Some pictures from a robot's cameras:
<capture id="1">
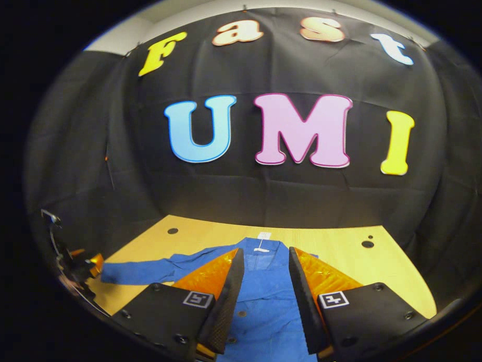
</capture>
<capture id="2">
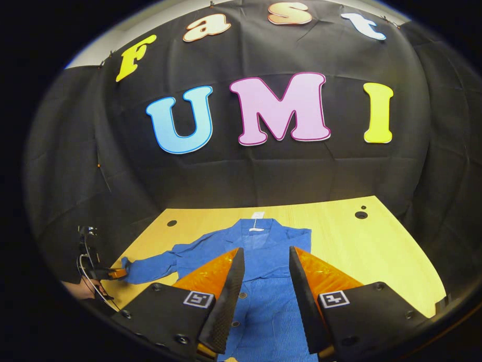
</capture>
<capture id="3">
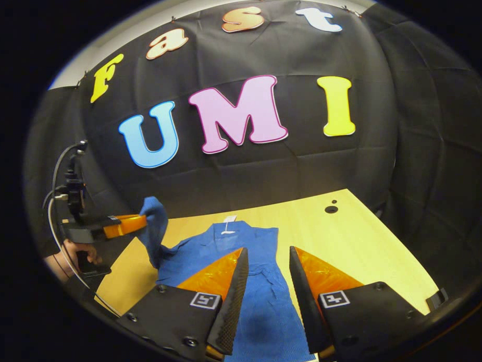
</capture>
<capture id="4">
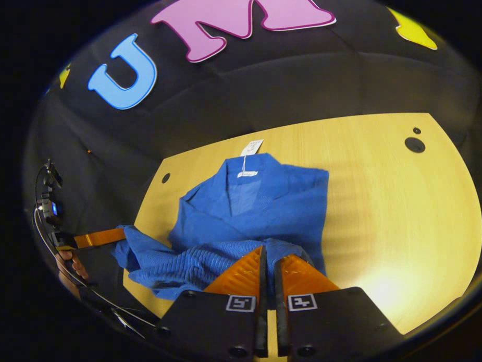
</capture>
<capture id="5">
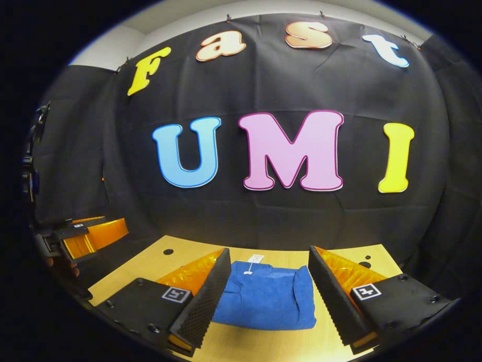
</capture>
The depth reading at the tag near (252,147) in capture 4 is 0.49 m.
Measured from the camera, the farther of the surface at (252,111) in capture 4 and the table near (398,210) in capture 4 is the surface at (252,111) in capture 4.
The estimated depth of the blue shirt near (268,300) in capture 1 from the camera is 0.31 m.
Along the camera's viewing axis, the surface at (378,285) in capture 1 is 0.05 m out.
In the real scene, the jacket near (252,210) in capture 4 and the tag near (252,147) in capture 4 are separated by 0.24 m, point to point.
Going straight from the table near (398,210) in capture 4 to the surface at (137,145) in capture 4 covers 0.99 m.
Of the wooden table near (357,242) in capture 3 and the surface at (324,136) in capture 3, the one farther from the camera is the surface at (324,136) in capture 3.
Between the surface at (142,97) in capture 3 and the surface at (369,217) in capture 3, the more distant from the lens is the surface at (142,97) in capture 3.
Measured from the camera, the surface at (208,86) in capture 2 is 0.58 m away.
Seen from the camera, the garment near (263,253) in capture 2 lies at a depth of 0.47 m.
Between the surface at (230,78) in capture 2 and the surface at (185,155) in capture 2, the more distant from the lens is the surface at (185,155) in capture 2.
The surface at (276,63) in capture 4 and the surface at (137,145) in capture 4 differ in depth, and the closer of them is the surface at (276,63) in capture 4.
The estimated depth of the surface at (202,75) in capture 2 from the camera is 0.56 m.
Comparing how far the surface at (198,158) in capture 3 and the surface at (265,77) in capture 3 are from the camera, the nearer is the surface at (265,77) in capture 3.
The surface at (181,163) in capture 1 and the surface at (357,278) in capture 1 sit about 0.86 m from each other.
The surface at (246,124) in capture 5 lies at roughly 0.57 m from the camera.
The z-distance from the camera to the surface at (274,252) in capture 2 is 0.46 m.
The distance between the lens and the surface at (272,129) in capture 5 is 0.55 m.
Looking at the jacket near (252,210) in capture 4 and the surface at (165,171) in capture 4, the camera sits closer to the jacket near (252,210) in capture 4.
